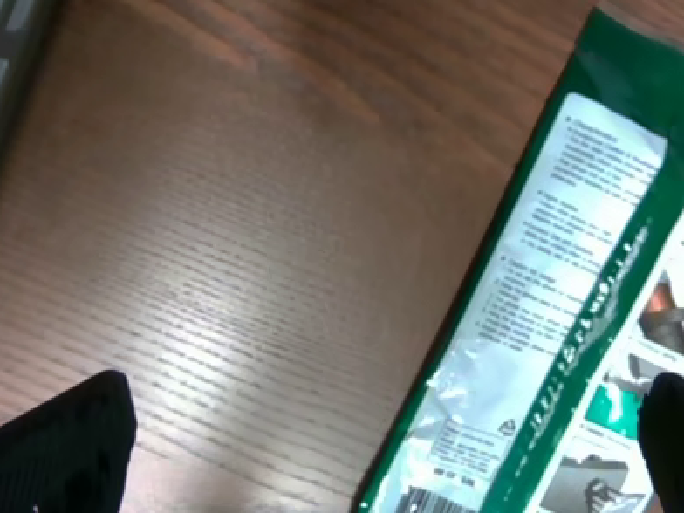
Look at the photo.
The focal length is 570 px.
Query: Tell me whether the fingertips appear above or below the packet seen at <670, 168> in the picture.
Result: The fingertips appear below the packet seen at <670, 168> in the picture.
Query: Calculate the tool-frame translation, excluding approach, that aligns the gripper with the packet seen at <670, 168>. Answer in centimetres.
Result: It's 13.0 centimetres to the right and 2.6 centimetres down.
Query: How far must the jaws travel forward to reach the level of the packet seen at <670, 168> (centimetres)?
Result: 16.6 centimetres from the fingertips.
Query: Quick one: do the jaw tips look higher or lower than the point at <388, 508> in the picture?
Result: The jaw tips are higher in the picture.
